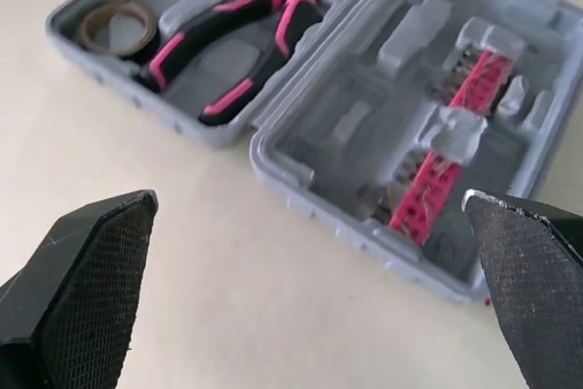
* **the tape roll z-depth (cm):** 23.7
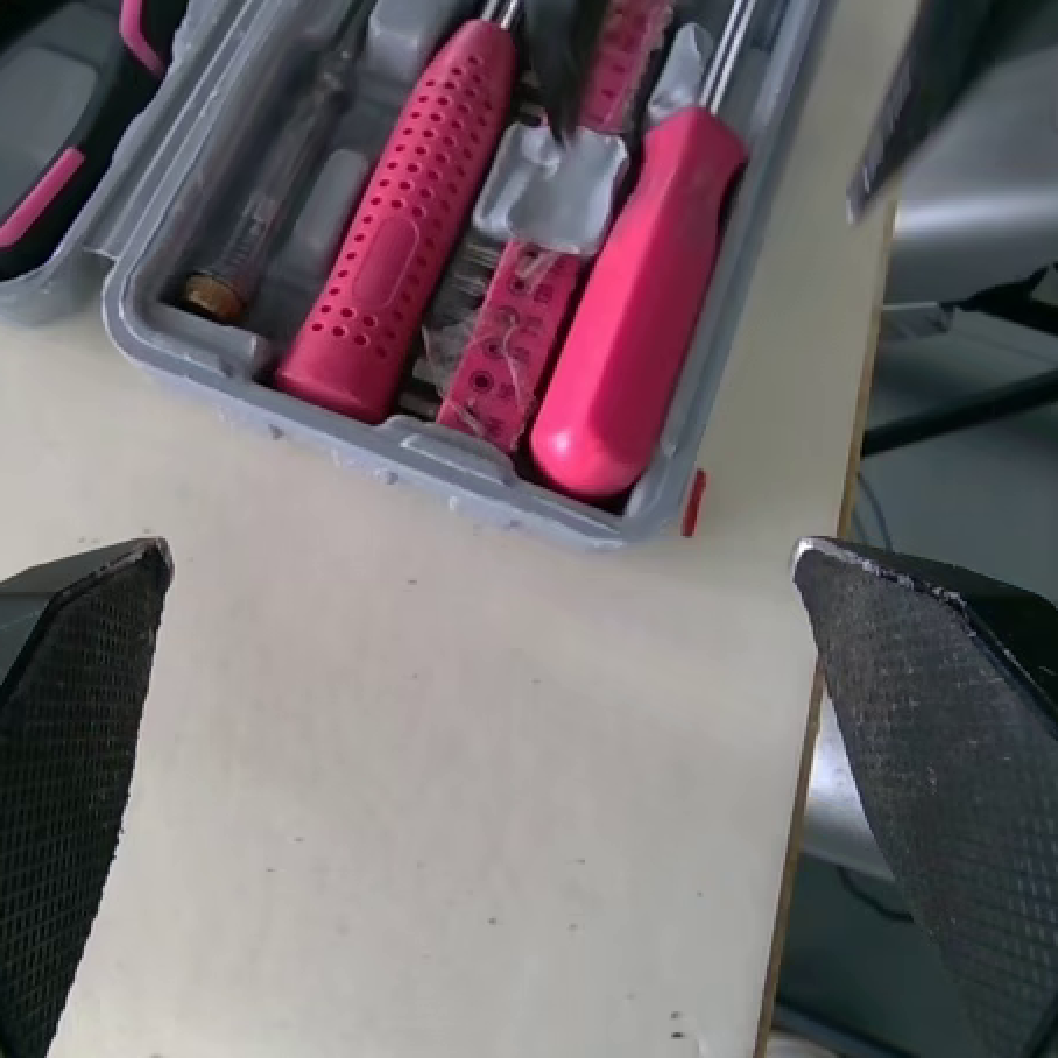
* **the tool case z-depth (cm):** 20.0
